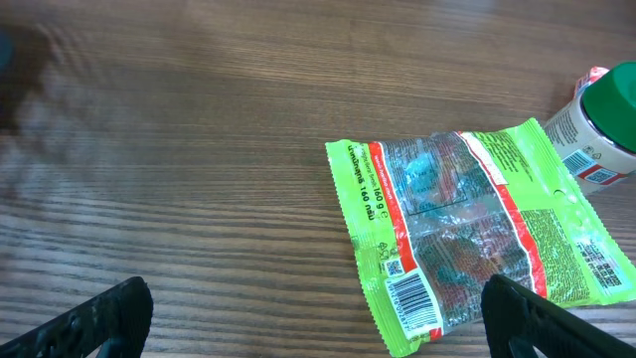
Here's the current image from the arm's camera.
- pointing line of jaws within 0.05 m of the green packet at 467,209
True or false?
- false
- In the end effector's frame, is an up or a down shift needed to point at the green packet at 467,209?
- down
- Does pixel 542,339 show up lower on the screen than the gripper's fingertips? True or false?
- true
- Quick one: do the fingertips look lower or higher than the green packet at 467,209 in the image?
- lower
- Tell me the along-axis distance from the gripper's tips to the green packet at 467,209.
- roughly 0.110 m
